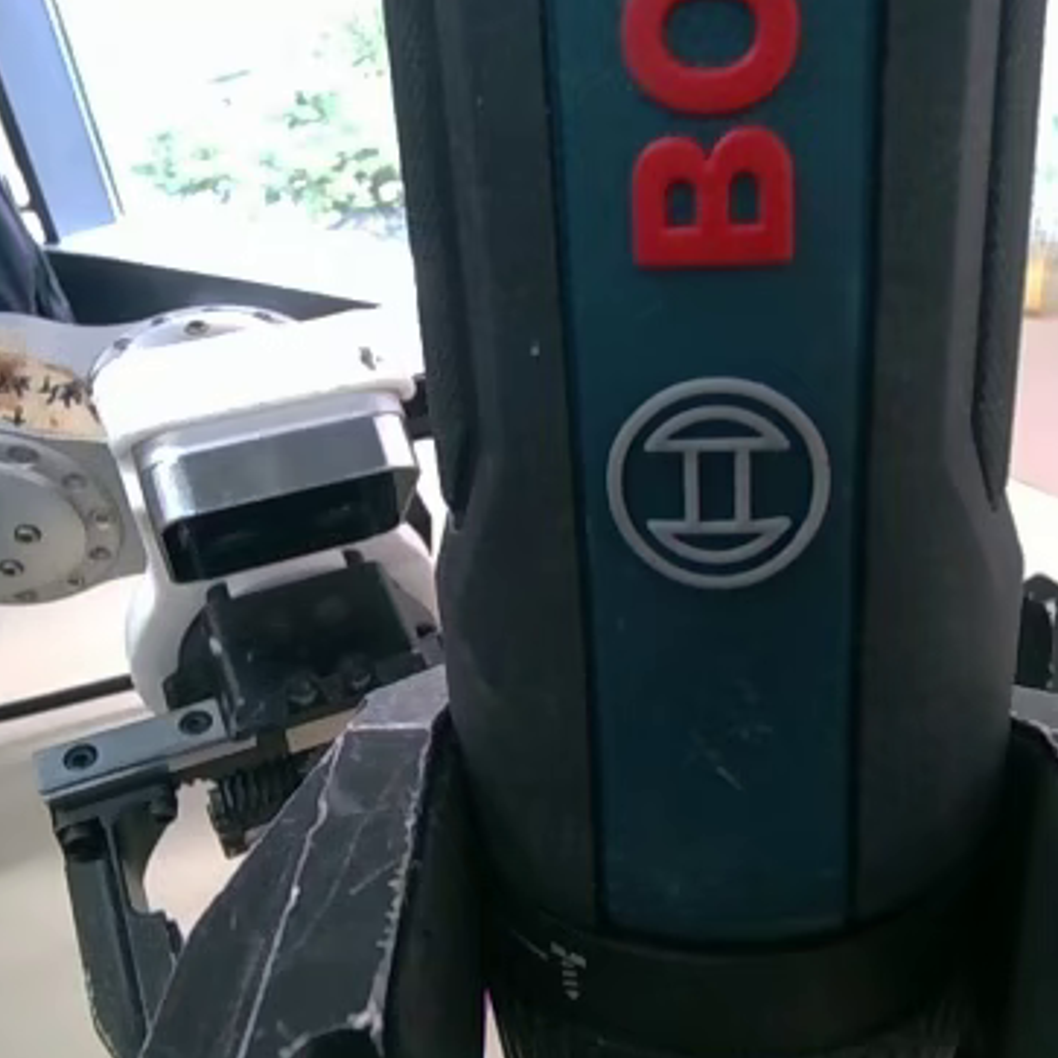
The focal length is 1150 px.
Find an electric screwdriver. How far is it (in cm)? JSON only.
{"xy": [721, 115], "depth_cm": 5.7}
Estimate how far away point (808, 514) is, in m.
0.062
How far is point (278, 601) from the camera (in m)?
0.207
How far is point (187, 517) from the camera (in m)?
0.173
